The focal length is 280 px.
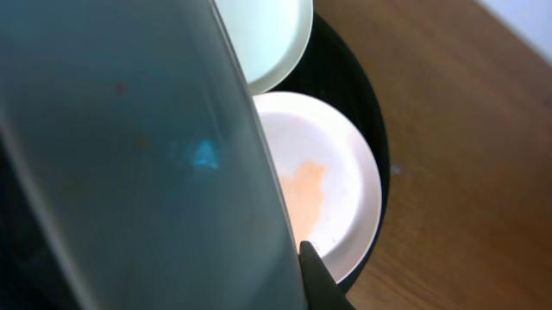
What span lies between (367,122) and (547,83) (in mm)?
332

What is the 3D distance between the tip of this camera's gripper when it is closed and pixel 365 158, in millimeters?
223

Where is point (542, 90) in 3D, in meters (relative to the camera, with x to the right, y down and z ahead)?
(0.400, -0.094, 0.412)

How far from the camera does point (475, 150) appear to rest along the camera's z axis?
35.4 centimetres

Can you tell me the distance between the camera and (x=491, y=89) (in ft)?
1.255

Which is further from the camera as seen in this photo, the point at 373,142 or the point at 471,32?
the point at 471,32

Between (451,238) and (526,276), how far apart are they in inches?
4.69

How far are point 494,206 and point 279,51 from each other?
12.85 inches

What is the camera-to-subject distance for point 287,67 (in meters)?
0.278

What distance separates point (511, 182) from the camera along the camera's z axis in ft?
1.186

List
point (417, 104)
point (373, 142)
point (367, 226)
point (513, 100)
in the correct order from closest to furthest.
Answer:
1. point (367, 226)
2. point (373, 142)
3. point (417, 104)
4. point (513, 100)

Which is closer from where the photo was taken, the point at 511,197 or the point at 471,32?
the point at 511,197

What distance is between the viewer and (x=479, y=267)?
32.4 cm

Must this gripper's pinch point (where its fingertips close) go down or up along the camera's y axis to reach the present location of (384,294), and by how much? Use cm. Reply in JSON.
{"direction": "down", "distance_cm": 11.0}

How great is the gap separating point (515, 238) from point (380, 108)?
0.240 metres

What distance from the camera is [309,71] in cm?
30.4

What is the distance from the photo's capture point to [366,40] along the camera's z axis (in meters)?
0.337

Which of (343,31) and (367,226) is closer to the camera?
(367,226)

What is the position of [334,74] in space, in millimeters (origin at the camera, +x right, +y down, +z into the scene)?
(68, -89, 312)

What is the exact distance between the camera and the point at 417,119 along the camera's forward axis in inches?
13.26

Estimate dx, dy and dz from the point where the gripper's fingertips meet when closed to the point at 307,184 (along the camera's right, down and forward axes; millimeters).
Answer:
(34, -4, 186)

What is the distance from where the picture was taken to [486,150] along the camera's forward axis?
1.181 ft

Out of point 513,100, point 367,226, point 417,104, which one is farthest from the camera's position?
point 513,100

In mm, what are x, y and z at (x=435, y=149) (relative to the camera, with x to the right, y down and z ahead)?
(197, -6, 337)

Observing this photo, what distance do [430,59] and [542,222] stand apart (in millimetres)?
260

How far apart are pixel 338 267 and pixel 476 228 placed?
0.195 m
